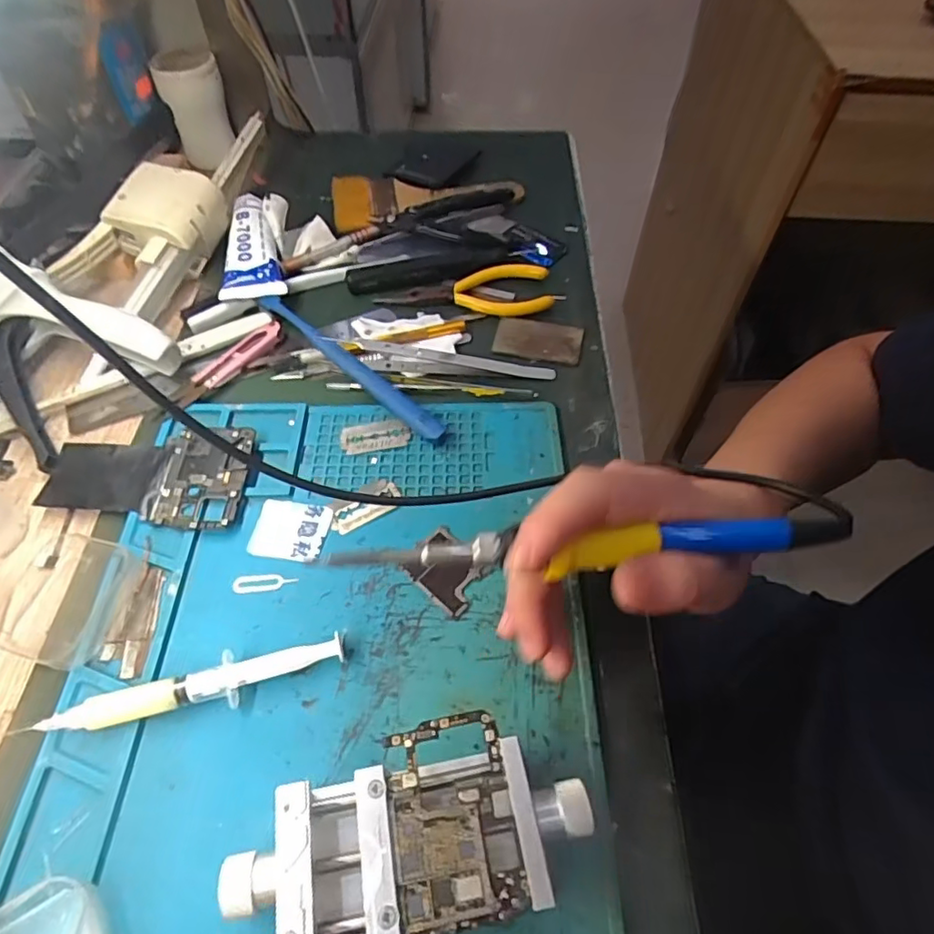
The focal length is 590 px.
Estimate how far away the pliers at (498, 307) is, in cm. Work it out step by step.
Edges: (451, 297), (561, 297)
Real span across the line of sight ≈ 8.2 cm
Apparent span = 561 - 451 = 110 px
Depth = focal length * real span / apparent span = 590 * 8.2 / 110 = 44.0 cm
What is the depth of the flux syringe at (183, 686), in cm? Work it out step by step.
Edges: (14, 731), (343, 648)
Real span across the line of sight ≈ 15.7 cm
Apparent span = sqrt((343 - 14)^2 + (731 - 648)^2) = 339 px
Depth = focal length * real span / apparent span = 590 * 15.7 / 339 = 27.3 cm
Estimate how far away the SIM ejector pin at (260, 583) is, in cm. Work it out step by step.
Edges: (231, 586), (298, 580)
Real span across the line of sight ≈ 3.5 cm
Apparent span = sqrt((298 - 231)^2 + (586 - 580)^2) = 67 px
Depth = focal length * real span / apparent span = 590 * 3.5 / 67 = 30.8 cm
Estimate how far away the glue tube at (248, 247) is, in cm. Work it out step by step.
Edges: (242, 195), (254, 299)
Real span across the line of sight ≈ 8.1 cm
Apparent span = sqrt((254 - 242)^2 + (299 - 195)^2) = 105 px
Depth = focal length * real span / apparent span = 590 * 8.1 / 105 = 45.5 cm
